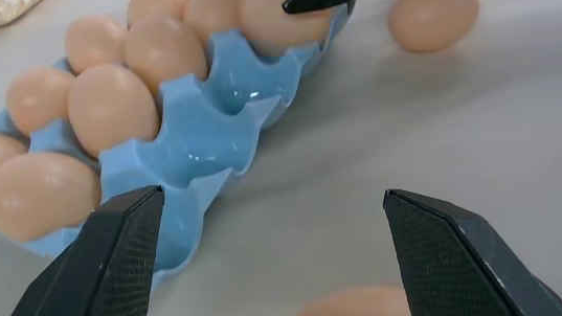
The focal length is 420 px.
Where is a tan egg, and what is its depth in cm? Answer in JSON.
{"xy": [40, 194], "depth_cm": 16.6}
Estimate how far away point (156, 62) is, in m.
0.206
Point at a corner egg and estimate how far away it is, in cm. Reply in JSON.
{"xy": [112, 105], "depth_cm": 18.6}
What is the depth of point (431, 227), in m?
0.080
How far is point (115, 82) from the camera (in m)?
0.189
